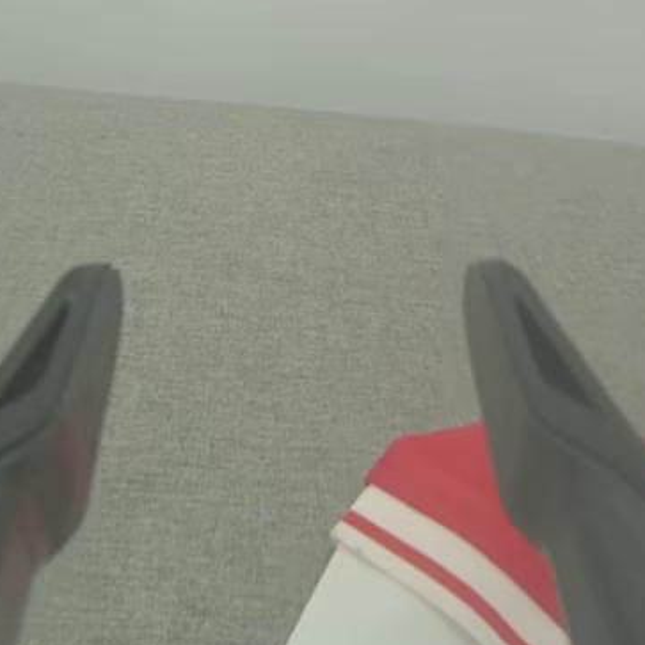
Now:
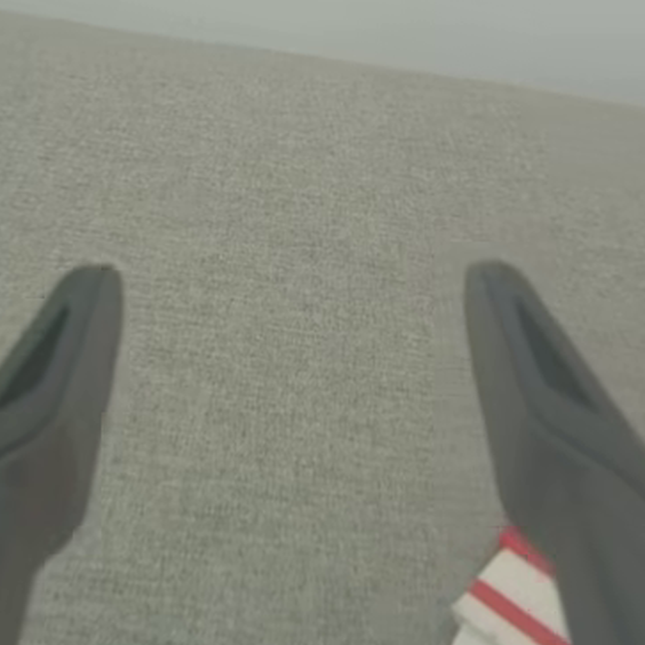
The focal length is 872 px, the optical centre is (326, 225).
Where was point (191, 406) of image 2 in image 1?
[124, 398]
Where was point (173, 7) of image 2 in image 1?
[116, 67]
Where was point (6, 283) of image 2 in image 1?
out of view
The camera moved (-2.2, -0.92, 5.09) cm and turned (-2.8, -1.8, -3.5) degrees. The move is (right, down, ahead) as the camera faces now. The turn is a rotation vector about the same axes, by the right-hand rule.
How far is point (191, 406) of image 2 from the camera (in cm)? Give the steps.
In image 1: (124, 398)
Lens distortion: small
Corrected for the turn = (124, 398) rotated by (2.8, 1.8, 3.5) degrees = (145, 342)
Shift in y = 342 − 406 = -64 px
Pixels from centre = 342 − 225 = 117 px
Depth = (focal length × move down − pixels from centre × move ahead) ÷ shift = (872 × (-0.92) − 117 × 5.09) ÷ (-64) = (-802.24 − 595.53) ÷ (-64) = -1397.77 ÷ (-64) = 21.8 cm
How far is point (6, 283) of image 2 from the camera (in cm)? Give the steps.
In image 1: out of view, so can't triangulate
Depth ≈ 24.8 cm
